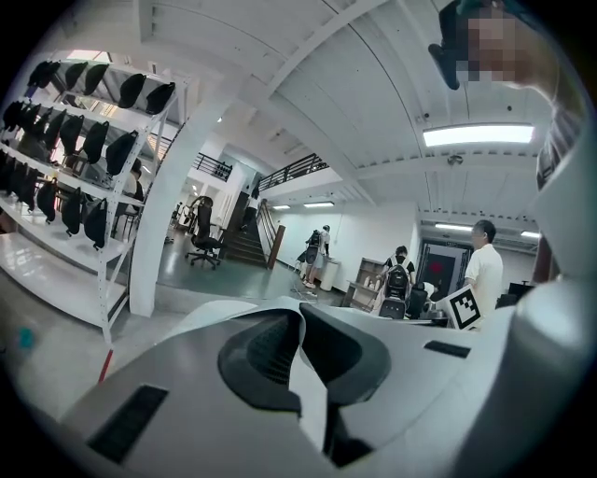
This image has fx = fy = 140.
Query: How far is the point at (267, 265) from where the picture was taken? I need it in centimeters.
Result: 391.8 centimeters
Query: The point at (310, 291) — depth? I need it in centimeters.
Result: 288.9 centimeters
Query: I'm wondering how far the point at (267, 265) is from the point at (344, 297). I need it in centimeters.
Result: 222.0 centimeters
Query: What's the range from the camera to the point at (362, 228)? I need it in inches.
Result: 140.0 inches
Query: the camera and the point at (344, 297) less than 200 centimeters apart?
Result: nope
